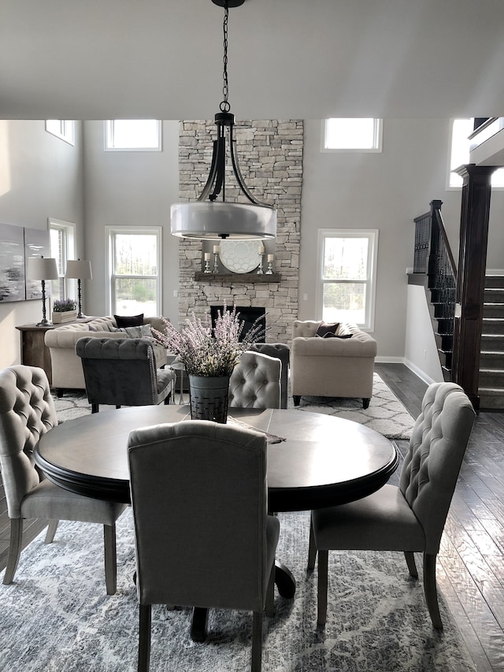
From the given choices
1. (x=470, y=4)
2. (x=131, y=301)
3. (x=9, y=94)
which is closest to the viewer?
(x=470, y=4)

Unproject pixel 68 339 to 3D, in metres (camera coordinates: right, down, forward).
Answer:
(-1.95, 0.03, 5.77)

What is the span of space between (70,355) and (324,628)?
14.5ft

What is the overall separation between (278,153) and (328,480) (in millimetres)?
7657

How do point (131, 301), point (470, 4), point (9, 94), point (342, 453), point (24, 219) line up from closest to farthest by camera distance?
point (342, 453)
point (470, 4)
point (9, 94)
point (24, 219)
point (131, 301)

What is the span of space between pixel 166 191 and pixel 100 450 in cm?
751

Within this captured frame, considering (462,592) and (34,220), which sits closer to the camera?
(462,592)

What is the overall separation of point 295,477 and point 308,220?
291 inches

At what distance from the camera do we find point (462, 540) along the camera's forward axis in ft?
9.89

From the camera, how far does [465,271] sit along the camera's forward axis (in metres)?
5.84

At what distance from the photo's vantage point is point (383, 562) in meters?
2.78

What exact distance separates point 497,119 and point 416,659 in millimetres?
4643

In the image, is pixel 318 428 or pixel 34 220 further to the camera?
pixel 34 220

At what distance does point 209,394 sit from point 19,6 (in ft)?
7.22

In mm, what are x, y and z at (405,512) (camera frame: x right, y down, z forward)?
(636, 729, 2248)

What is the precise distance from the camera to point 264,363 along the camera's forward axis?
3.21m

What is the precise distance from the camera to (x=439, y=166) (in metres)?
8.63

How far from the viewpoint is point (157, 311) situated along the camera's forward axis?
9367mm

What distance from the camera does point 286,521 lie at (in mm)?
3219

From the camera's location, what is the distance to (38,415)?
2586mm

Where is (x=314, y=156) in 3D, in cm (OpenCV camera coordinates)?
(101, -290, 879)

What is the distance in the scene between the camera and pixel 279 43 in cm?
319
